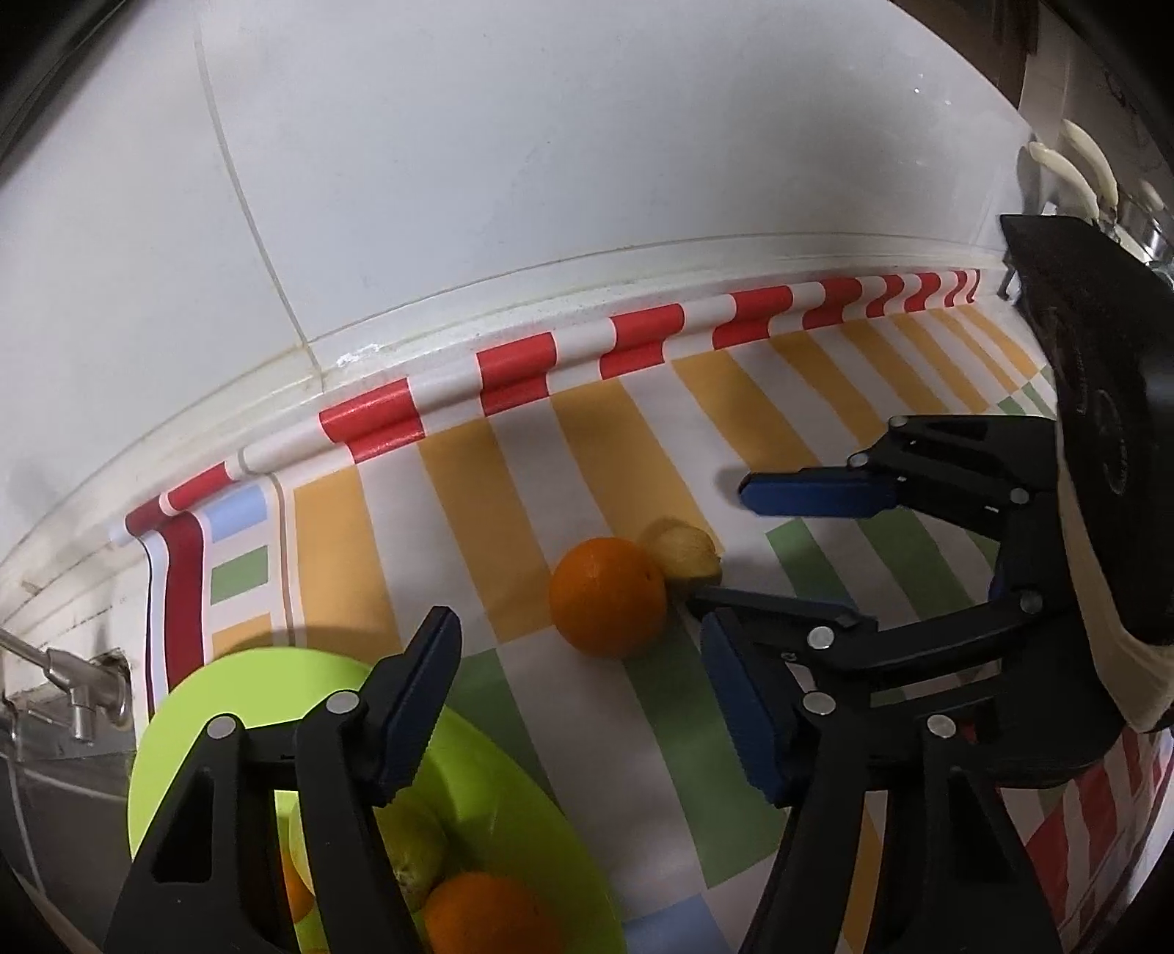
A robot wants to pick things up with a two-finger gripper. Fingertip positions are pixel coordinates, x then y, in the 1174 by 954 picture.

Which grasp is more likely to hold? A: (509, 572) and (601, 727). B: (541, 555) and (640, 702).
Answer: B

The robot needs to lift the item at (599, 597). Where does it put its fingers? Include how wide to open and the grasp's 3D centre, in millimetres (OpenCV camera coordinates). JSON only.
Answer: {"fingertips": [[522, 602], [692, 620]], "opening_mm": 62, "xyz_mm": [9, 41, 157]}

